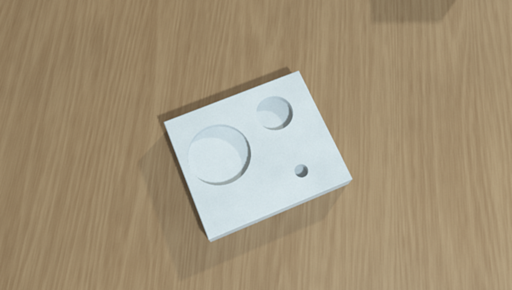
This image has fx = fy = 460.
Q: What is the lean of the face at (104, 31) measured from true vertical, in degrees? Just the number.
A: 90
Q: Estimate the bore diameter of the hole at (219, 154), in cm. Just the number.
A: 4
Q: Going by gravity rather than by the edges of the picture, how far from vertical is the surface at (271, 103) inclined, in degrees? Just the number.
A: 90
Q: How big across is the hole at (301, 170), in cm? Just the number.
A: 1
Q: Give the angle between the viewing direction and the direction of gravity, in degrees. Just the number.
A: 18
